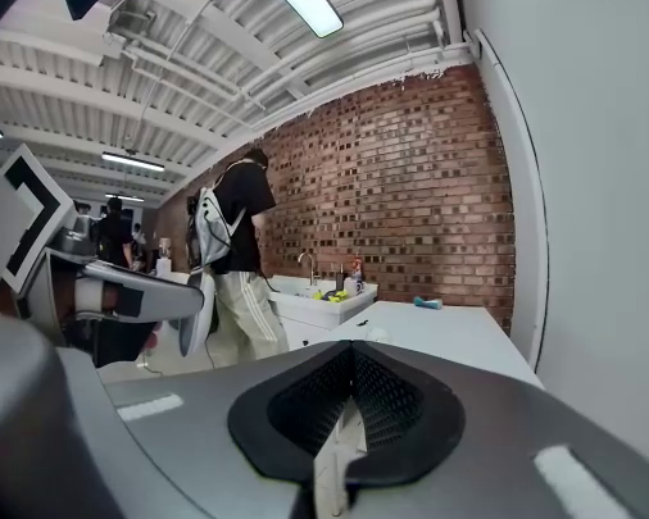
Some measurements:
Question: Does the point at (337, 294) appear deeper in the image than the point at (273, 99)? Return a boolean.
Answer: false

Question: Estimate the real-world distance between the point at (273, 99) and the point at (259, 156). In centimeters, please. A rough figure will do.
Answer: 154 centimetres

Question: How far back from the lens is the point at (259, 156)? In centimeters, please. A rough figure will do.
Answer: 119 centimetres

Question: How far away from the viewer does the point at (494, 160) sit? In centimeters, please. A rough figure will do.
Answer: 80 centimetres

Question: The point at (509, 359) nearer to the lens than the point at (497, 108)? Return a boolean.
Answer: true

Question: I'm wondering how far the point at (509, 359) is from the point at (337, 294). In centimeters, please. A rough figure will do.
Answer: 82 centimetres

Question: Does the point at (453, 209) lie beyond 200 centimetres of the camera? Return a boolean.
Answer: false

